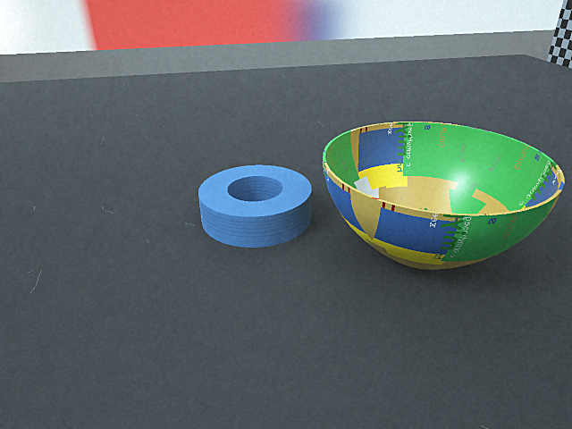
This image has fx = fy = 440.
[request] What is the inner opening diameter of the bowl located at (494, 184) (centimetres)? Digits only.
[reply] 10.5
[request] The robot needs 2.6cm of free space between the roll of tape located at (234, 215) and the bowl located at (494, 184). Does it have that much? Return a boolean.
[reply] False
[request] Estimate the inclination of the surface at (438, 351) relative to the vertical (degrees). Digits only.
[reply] 90
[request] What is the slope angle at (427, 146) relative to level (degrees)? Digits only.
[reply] 71
